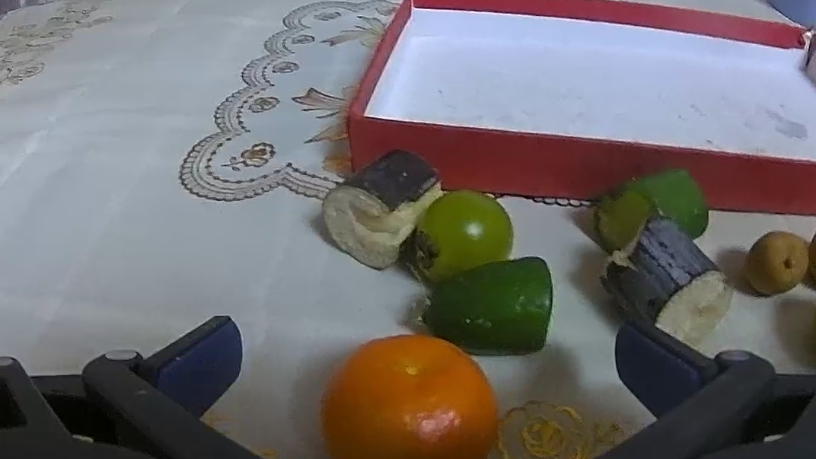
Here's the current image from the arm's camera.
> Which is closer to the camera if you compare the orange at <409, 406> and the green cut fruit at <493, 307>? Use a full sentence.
Of the orange at <409, 406> and the green cut fruit at <493, 307>, the lower depth value goes to the orange.
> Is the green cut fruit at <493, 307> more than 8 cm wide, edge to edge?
no
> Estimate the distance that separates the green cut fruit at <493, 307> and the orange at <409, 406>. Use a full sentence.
Going straight from the green cut fruit at <493, 307> to the orange at <409, 406> covers 5 cm.
